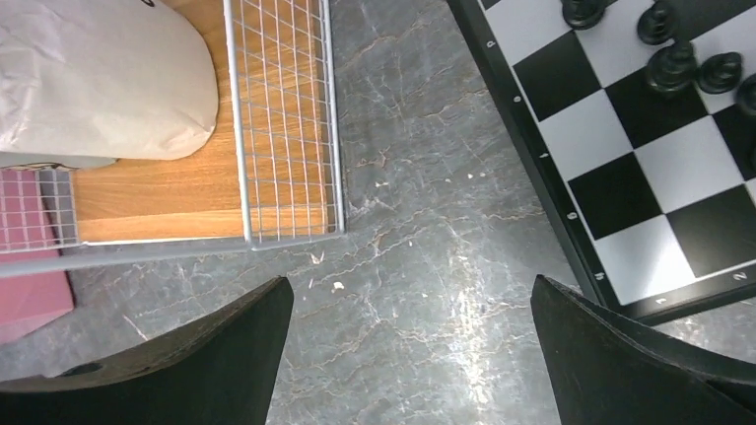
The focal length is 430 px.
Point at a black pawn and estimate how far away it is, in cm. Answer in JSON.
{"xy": [721, 69], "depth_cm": 16.8}
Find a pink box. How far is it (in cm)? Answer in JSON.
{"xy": [35, 295], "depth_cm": 42.2}
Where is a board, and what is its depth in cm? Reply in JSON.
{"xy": [689, 234], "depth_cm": 18.5}
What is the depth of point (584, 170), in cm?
20.0
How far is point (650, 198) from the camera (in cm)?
19.0
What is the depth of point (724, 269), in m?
0.181
